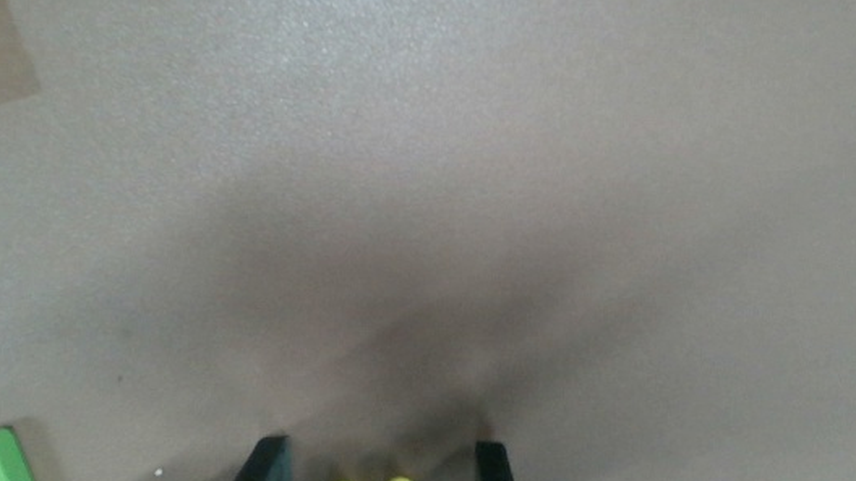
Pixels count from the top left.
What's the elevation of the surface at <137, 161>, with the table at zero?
about 0.000 m

